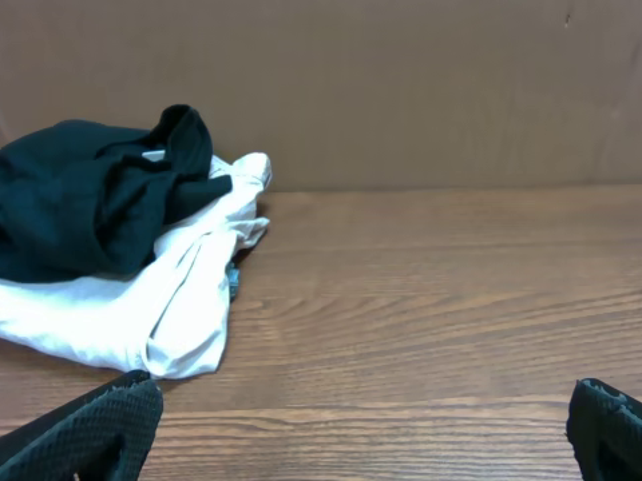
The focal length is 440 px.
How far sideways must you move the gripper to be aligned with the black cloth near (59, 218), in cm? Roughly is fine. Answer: 22 centimeters left
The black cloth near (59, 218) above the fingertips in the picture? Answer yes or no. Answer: yes
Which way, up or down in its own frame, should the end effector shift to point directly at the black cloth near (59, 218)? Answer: down
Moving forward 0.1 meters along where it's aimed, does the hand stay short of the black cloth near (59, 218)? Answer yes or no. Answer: yes
